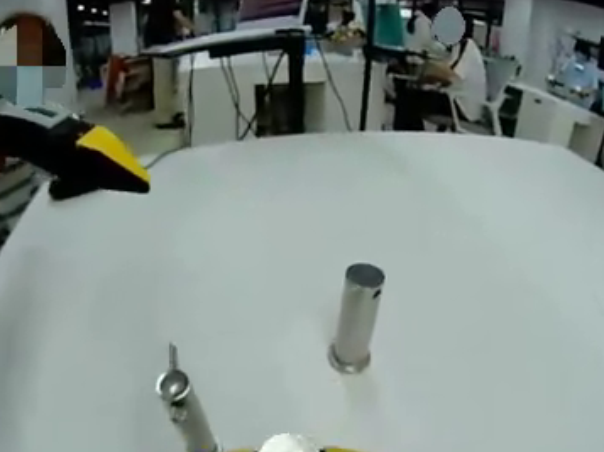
Prompt: I'd like to know how much farther the spot at (156,87) is than the spot at (264,302) from where the camera is.
Response: Taking the spot at (264,302) as the reference, the spot at (156,87) is farther away by 2976 millimetres.

Prompt: What's the depth to the spot at (281,183)?
Response: From where the picture was taken, the spot at (281,183) is about 408 millimetres away.

Prompt: Please report the distance between the lens and the spot at (149,161).
Response: Seen from the camera, the spot at (149,161) lies at a depth of 476 millimetres.

Prompt: how far away is the spot at (290,66) from the camera in this shot
Response: The spot at (290,66) lies at roughly 788 millimetres from the camera.

Prompt: Estimate the camera's range to the spot at (38,449).
Response: From the viewpoint of this photo, the spot at (38,449) is 129 millimetres away.

Prompt: Is distance camera to the spot at (528,222) smaller than 200 millimetres? Write 1 for yes and 0 for no.
Response: 0

Prompt: What distance separates the spot at (264,302) from the spot at (156,87)?
Response: In the real scene, the spot at (264,302) and the spot at (156,87) are separated by 3610 millimetres, point to point.

